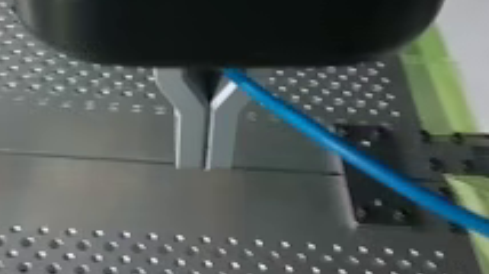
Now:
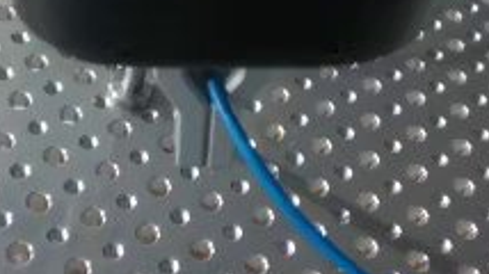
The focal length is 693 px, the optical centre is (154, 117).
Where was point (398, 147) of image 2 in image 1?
out of view
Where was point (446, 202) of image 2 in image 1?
out of view
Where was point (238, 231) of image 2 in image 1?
out of view
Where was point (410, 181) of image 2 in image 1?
out of view
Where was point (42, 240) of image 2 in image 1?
out of view
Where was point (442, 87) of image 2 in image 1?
out of view
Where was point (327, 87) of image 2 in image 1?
out of view
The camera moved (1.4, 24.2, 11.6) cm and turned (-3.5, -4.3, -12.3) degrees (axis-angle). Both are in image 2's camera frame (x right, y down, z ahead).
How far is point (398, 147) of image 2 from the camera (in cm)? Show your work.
Same point in image 1: out of view, so can't triangulate
Depth by eye ≈ 29.0 cm
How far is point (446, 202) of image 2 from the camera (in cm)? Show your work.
Same point in image 1: out of view, so can't triangulate
Depth by eye ≈ 27.9 cm
